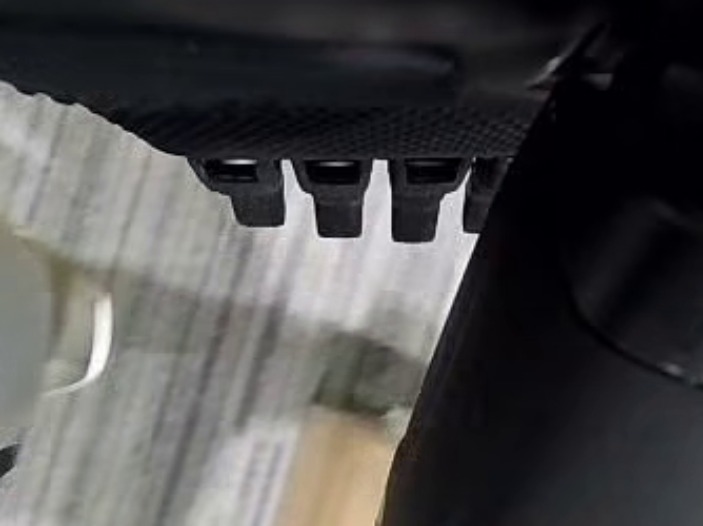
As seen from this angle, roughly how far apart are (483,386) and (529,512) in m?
0.01

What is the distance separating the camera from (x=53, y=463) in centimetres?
45.4

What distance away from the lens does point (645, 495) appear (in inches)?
2.45

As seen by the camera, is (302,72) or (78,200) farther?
(78,200)

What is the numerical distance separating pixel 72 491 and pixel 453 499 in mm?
463

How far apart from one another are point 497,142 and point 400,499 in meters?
0.05

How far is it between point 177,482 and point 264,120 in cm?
46.1

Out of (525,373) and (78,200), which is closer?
(525,373)

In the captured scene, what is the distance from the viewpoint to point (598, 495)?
0.06 meters

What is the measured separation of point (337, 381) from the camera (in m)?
0.55

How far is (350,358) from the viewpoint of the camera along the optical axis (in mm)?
552

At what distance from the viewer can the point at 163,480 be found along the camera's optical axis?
48.8cm

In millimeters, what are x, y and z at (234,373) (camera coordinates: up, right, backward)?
(-88, -92, -504)

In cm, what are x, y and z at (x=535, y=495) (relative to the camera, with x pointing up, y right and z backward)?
(-2.5, 1.9, -6.5)

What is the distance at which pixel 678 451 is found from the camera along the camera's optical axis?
6.0 centimetres

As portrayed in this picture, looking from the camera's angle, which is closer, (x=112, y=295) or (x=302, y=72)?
(x=302, y=72)

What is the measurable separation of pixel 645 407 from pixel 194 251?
1.475 ft

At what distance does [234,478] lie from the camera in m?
0.51

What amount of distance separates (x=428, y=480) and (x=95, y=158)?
429mm

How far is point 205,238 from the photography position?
0.49 meters

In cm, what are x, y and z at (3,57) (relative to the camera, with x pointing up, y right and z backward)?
(2.0, -3.4, -6.5)
